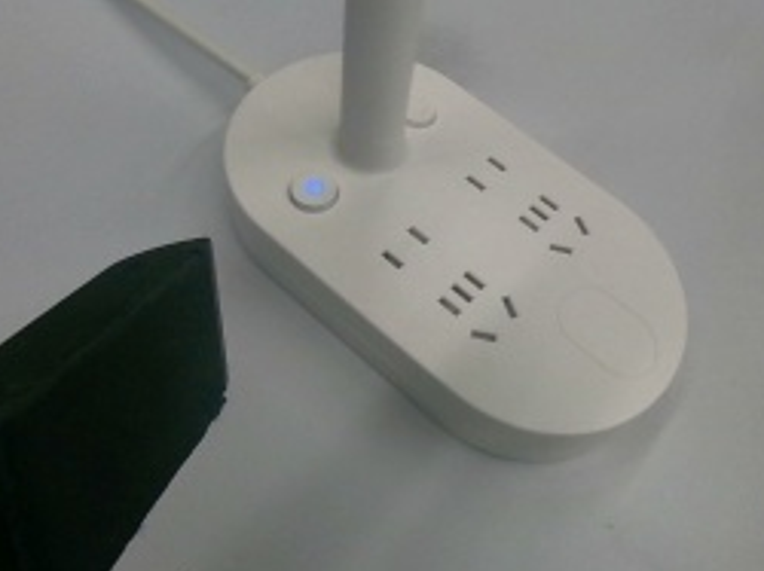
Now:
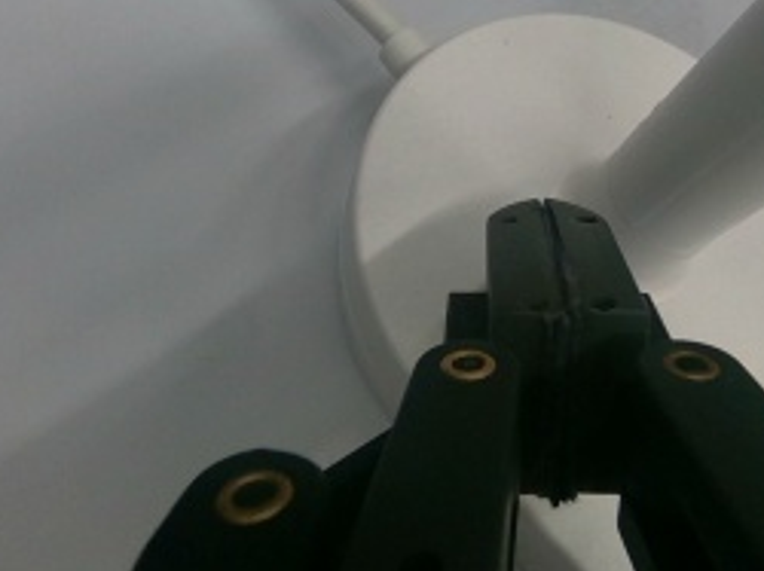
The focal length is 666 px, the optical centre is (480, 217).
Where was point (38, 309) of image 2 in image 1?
[72, 234]
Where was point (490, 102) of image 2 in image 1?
[295, 99]
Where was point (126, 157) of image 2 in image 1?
[113, 161]
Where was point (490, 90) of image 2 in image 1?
[295, 93]
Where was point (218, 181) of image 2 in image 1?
[163, 168]
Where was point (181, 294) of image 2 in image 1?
[146, 222]
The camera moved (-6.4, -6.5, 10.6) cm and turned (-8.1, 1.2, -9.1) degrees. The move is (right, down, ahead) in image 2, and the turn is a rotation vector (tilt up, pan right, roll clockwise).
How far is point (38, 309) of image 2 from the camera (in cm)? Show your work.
Same point in image 1: (72, 234)
Lens distortion: small
Without the rotation = (72, 234) rotated by (8.1, -1.2, 9.1) degrees = (57, 72)
Disparity in y = 72 − 309 = -237 px
Pixels from centre = 72 − 217 = -145 px
Depth = (focal length × move down − pixels from centre × move ahead) / disparity = (666 × (-6.5) − (-145) × 10.6) / (-237) = (-4329 − (-1537)) / (-237) = -2792 / (-237) = 11.8 cm
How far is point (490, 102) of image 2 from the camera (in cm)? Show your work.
Same point in image 1: (295, 99)
Lens distortion: small
Without the rotation = (295, 99) rotated by (8.1, -1.2, 9.1) degrees = (302, -33)
Disparity in x = 302 − 490 = -188 px
Pixels from centre = 302 − 480 = -178 px
Depth = (focal length × move right − pixels from centre × move ahead) / disparity = (666 × (-6.4) − (-178) × 10.6) / (-188) = (-4262.4 − (-1886.8)) / (-188) = -2375.6 / (-188) = 12.6 cm
